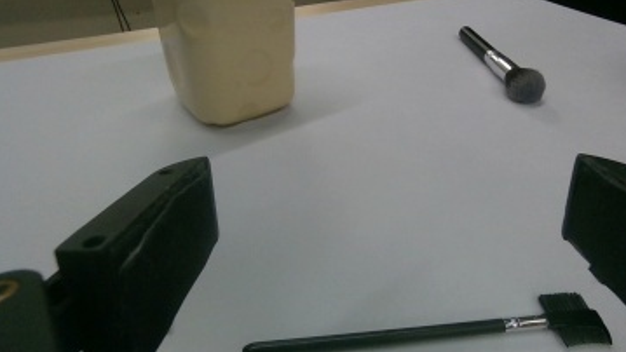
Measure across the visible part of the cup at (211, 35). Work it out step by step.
True size ≈ 9.2 cm
Opposite edges: (161, 38), (293, 32)
Size in the image = √((293 - 161)² + (38 - 32)²) = 132 px
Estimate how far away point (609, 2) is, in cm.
100.5
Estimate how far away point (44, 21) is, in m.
1.17
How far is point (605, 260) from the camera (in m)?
0.08
